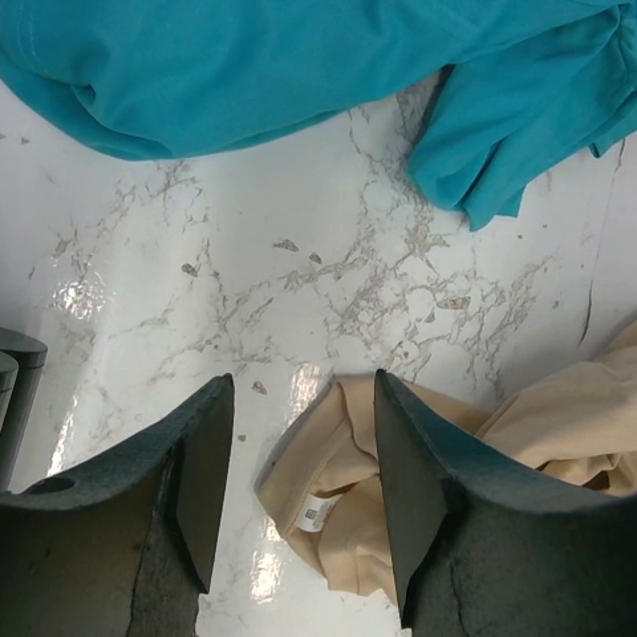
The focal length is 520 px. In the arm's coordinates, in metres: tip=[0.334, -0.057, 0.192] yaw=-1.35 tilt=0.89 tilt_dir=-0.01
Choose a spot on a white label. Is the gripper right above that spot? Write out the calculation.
White label: pixel (316, 511)
Going straight down, the gripper lands at: (225, 344)
Error right in the picture ≈ 0.050 m
Error up in the picture ≈ -0.100 m
Picture right, in the arm's axes = (cos(yaw), sin(yaw)) = (cos(-1.35), sin(-1.35)) = (0.219, -0.976)
Picture up, in the arm's axes = (-sin(yaw), cos(yaw)) = (0.976, 0.219)
Move = error right × picture right + error up × picture up = 0.050 × (0.219, -0.976) + (-0.100) × (0.976, 0.219) = (-0.087, -0.071) m
New position = tip + move = (0.334, -0.057) + (-0.087, -0.071) = (0.247, -0.128) m
Length of the move = √((-0.087)² + (-0.071)²) = 0.112 m
Lined up (within 0.02 m)? 0.112 ≥ 0.02, so no
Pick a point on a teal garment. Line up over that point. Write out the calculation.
Teal garment: pixel (142, 78)
Going straight down, the gripper lands at: (225, 344)
Error right in the picture ≈ -0.047 m
Error up in the picture ≈ 0.138 m
Picture right, in the arm's axes = (cos(yaw), sin(yaw)) = (cos(-1.35), sin(-1.35)) = (0.219, -0.976)
Picture up, in the arm's axes = (-sin(yaw), cos(yaw)) = (0.976, 0.219)
Move = error right × picture right + error up × picture up = -0.047 × (0.219, -0.976) + 0.138 × (0.976, 0.219) = (0.124, 0.076) m
New position = tip + move = (0.334, -0.057) + (0.124, 0.076) = (0.458, 0.019) m
Length of the move = √(0.124² + 0.076²) = 0.145 m
Lined up already (within 0.02 m)? 0.145 ≥ 0.02, so no
